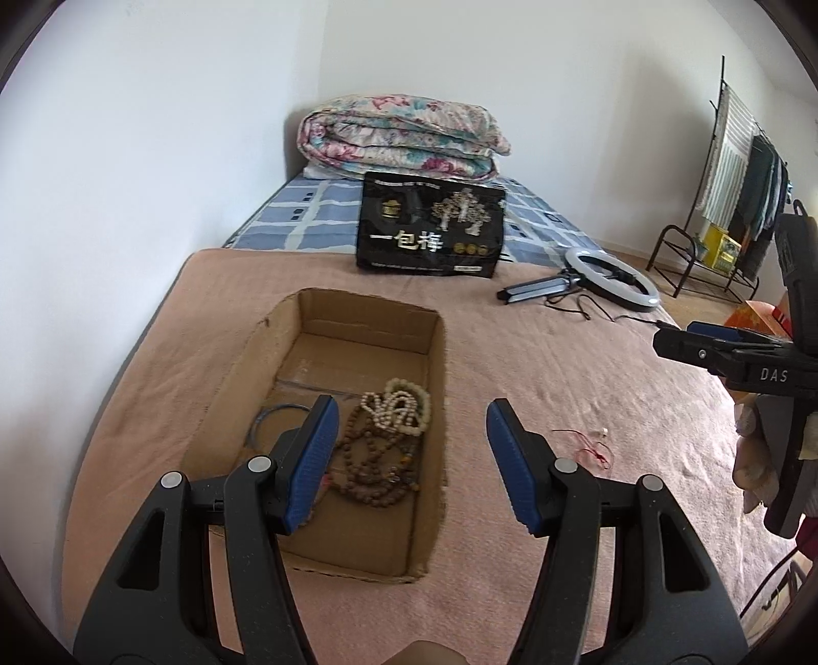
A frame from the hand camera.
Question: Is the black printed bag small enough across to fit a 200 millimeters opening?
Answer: Yes

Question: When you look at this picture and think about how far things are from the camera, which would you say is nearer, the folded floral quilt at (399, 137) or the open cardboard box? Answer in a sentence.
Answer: That's the open cardboard box.

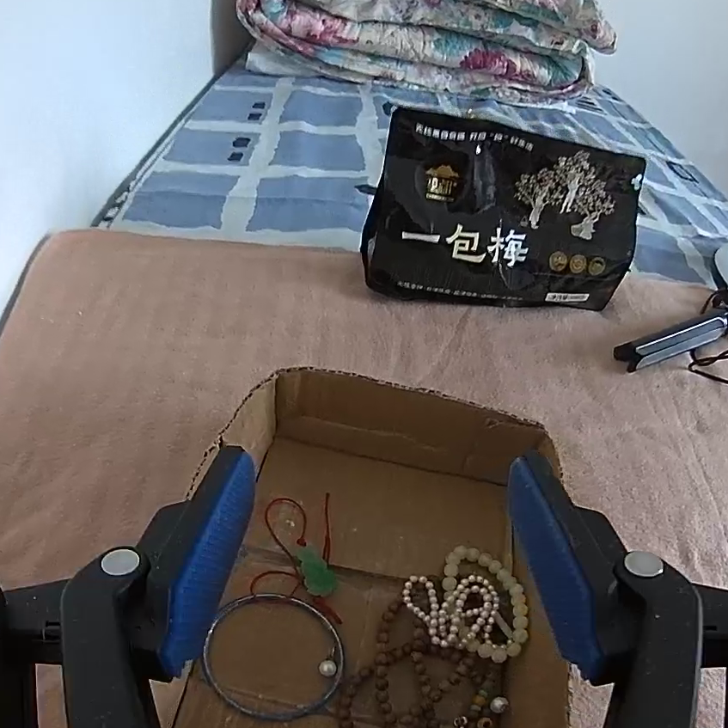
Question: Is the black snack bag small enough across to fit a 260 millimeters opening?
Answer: Yes

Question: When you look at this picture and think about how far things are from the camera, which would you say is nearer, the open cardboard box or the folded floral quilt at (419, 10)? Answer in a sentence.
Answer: That's the open cardboard box.

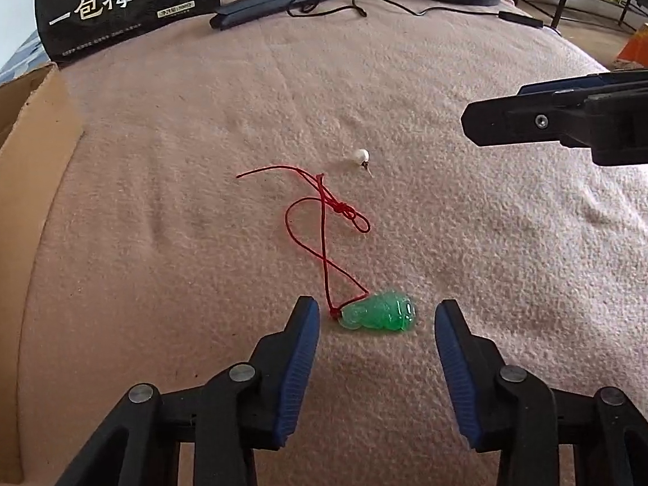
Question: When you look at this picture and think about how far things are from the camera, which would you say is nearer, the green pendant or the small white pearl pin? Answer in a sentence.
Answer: That's the green pendant.

